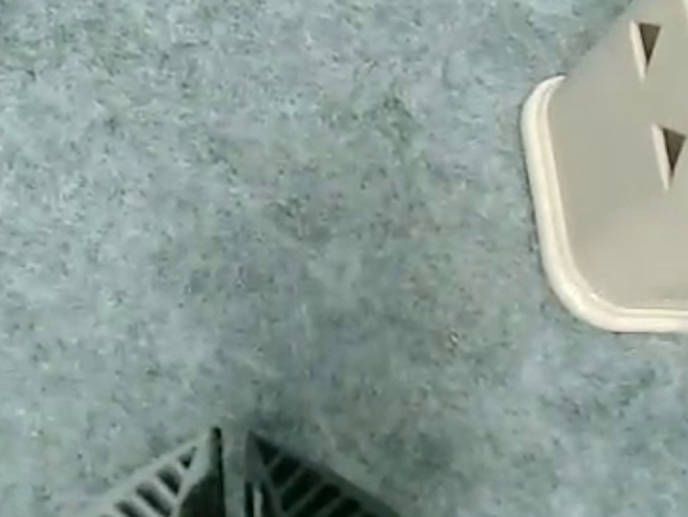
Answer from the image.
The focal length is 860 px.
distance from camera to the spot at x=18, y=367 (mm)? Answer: about 145 mm
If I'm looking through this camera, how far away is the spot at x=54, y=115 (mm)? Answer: about 164 mm
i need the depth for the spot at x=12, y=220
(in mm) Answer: about 154 mm
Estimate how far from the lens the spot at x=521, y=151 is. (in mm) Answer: about 185 mm
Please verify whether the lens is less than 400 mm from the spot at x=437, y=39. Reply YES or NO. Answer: YES
